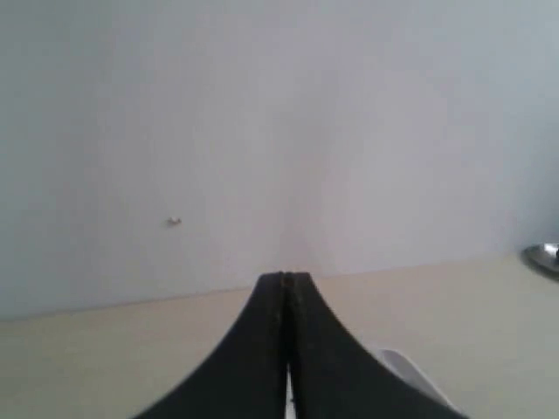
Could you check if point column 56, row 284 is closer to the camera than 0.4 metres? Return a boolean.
false
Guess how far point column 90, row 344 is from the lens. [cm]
54.1 centimetres
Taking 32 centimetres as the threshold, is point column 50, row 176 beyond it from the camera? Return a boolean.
true
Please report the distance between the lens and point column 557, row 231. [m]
0.880 metres
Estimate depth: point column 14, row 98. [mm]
502 millimetres
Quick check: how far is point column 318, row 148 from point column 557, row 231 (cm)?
57.7 centimetres
